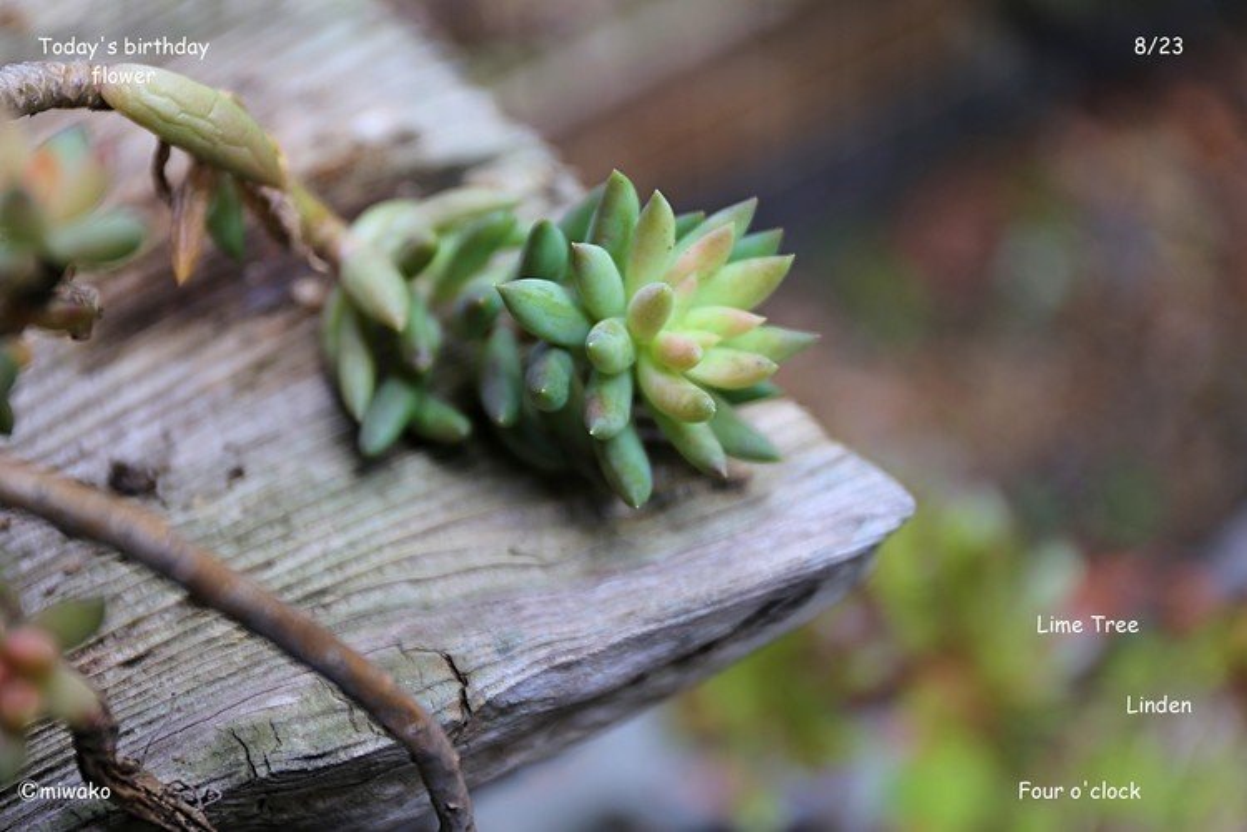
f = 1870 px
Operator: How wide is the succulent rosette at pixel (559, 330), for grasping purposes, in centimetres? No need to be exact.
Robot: 4 cm
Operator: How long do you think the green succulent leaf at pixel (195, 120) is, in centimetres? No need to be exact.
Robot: 3 cm
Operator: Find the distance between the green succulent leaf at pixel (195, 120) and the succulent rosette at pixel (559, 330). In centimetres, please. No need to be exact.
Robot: 6 cm
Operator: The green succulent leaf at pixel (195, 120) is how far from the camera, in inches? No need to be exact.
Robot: 10 in
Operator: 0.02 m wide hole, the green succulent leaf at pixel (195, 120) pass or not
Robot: yes
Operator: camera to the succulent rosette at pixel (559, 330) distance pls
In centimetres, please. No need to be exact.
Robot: 25 cm
